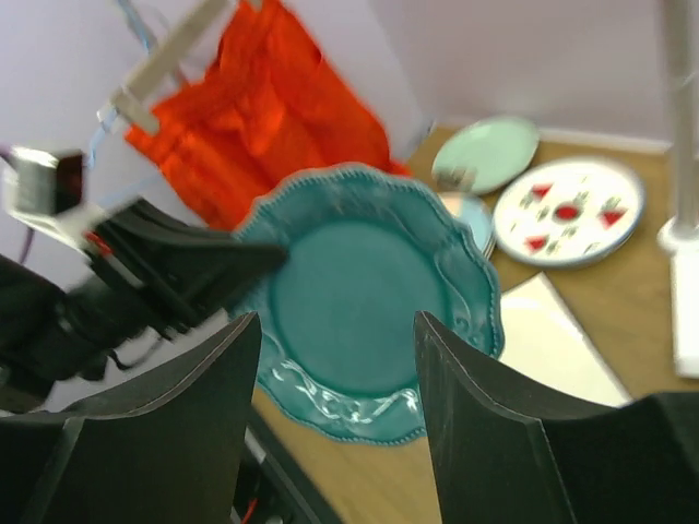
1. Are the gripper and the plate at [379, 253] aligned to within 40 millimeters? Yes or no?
No
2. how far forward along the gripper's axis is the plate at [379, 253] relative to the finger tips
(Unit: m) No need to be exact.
That'd be 0.12 meters.
